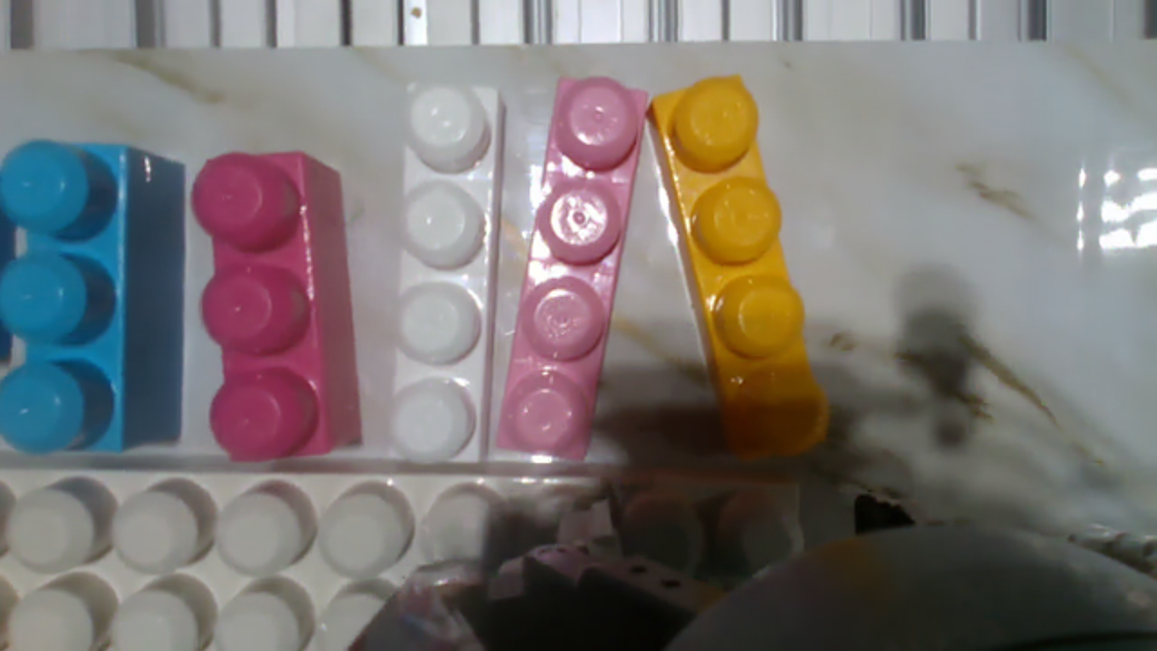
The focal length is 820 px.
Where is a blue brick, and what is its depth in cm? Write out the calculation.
Position in the image: (94, 196)
Edge pixels: (92, 145), (92, 449)
Apparent span = 449 - 145 = 304 px
Actual span ≈ 9.3 cm
Depth = focal length * actual span / apparent span = 820 * 9.3 / 304 = 25.1 cm
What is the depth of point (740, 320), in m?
0.261
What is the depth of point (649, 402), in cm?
29.8
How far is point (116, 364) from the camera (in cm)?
25.5
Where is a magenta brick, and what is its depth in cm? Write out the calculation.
Position in the image: (266, 198)
Edge pixels: (264, 156), (288, 454)
Apparent span = sqrt((288 - 264)^2 + (454 - 156)^2) = 299 px
Actual span ≈ 8.8 cm
Depth = focal length * actual span / apparent span = 820 * 8.8 / 299 = 24.1 cm
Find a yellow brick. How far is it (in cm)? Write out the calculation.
Position in the image: (705, 116)
Edge pixels: (698, 83), (784, 455)
Apparent span = sqrt((784 - 698)^2 + (455 - 83)^2) = 382 px
Actual span ≈ 12.2 cm
Depth = focal length * actual span / apparent span = 820 * 12.2 / 382 = 26.2 cm
